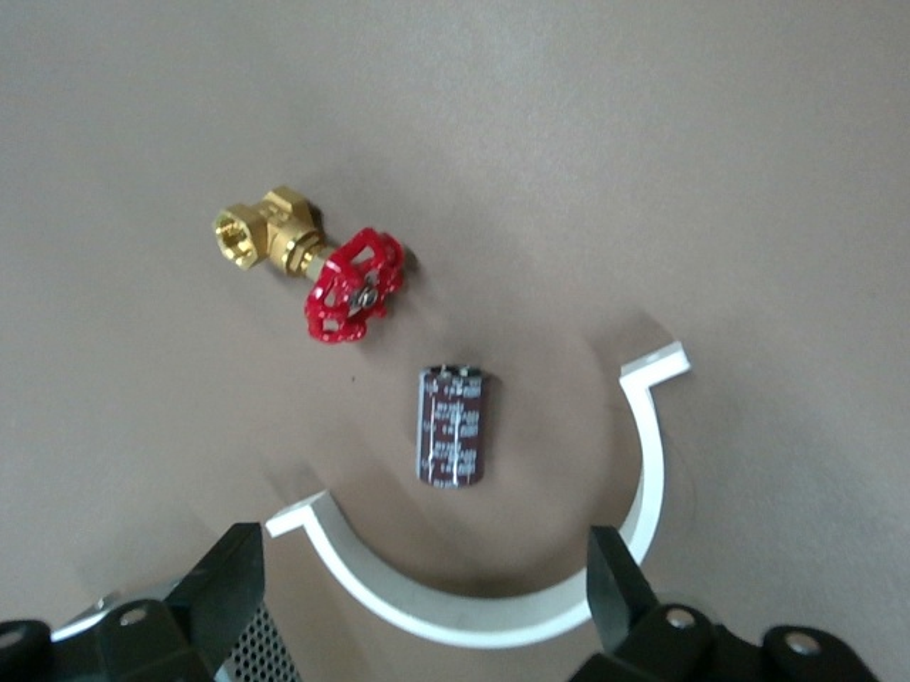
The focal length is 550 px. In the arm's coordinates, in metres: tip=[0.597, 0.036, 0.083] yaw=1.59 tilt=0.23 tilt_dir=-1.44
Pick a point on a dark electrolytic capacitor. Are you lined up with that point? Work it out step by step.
Dark electrolytic capacitor: at (457, 424)
Where the gripper would land: (469, 480)
Error right in the image ≈ -0.005 m
Error up in the image ≈ 0.024 m
Image right, in the arm's axes = (cos(yaw), sin(yaw)) = (cos(1.59), sin(1.59)) = (-0.019, 1.000)
Image up, in the arm's axes = (-sin(yaw), cos(yaw)) = (-1.000, -0.019)
Move = error right × image right + error up × image up = -0.005 × (-0.019, 1.000) + 0.024 × (-1.000, -0.019) = (-0.024, -0.005) m
New position = tip + move = (0.597, 0.036) + (-0.024, -0.005) = (0.573, 0.031) m
Length of the move = √((-0.024)² + (-0.005)²) = 0.025 m
Lined up (within 0.02 m)? 0.025 ≥ 0.02, so no
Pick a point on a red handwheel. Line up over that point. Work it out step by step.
Red handwheel: at (366, 297)
Where the gripper would land: (469, 480)
Error right in the image ≈ -0.040 m
Error up in the image ≈ 0.075 m
Image right, in the arm's axes = (cos(yaw), sin(yaw)) = (cos(1.59), sin(1.59)) = (-0.019, 1.000)
Image up, in the arm's axes = (-sin(yaw), cos(yaw)) = (-1.000, -0.019)
Move = error right × image right + error up × image up = -0.040 × (-0.019, 1.000) + 0.075 × (-1.000, -0.019) = (-0.074, -0.041) m
New position = tip + move = (0.597, 0.036) + (-0.074, -0.041) = (0.523, -0.005) m
Length of the move = √((-0.074)² + (-0.041)²) = 0.085 m
Lined up to begin with (within 0.02 m)? 0.085 ≥ 0.02, so no
